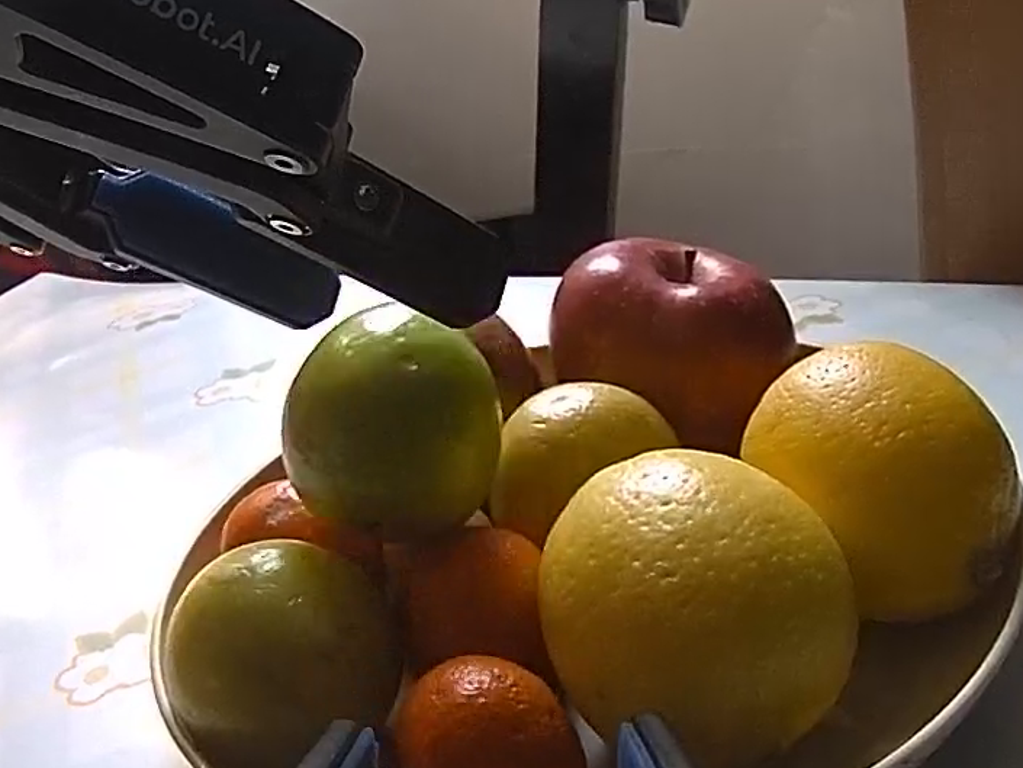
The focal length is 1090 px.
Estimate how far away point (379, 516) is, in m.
0.212
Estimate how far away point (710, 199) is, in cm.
106.3
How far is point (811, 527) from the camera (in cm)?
18.5
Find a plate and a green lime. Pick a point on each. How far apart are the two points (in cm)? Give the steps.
Plate: at (911, 687), depth ≈ 19.7 cm
Green lime: at (388, 437), depth ≈ 20.8 cm
Gap across the image ≈ 11.2 cm
Depth gap = 20.8 - 19.7 = 1.1 cm
Straight-line distance = sqrt(gap across the image^2 + depth gap^2) = sqrt(11.2^2 + 1.1^2) = 11.3 cm
